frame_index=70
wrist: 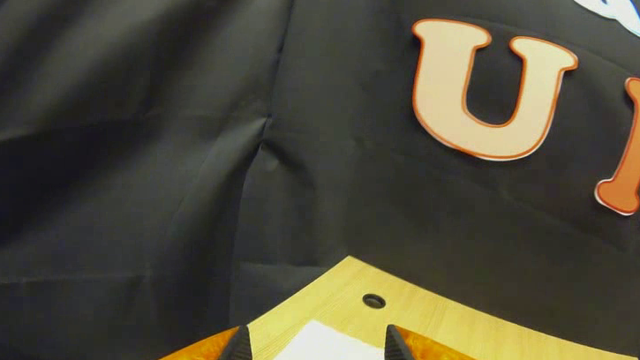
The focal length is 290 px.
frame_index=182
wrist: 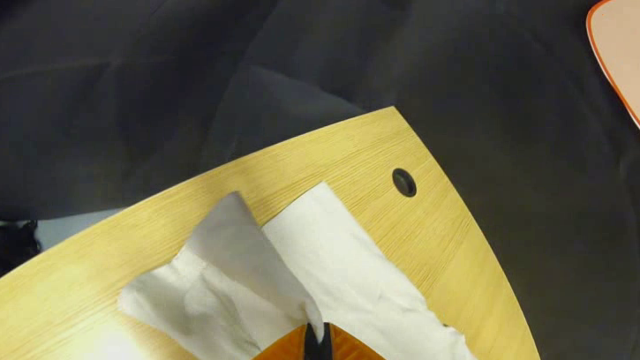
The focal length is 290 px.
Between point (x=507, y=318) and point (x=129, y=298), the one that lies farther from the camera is point (x=507, y=318).
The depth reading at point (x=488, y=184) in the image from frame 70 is 52.0cm.
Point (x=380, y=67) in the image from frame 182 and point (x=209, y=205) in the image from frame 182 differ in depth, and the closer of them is point (x=209, y=205) in the image from frame 182.
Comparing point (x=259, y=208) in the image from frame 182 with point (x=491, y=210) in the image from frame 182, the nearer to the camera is point (x=259, y=208) in the image from frame 182.
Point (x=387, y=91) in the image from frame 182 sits 56.3cm from the camera.
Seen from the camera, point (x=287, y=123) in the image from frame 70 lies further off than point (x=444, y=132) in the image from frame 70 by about 17.1cm.
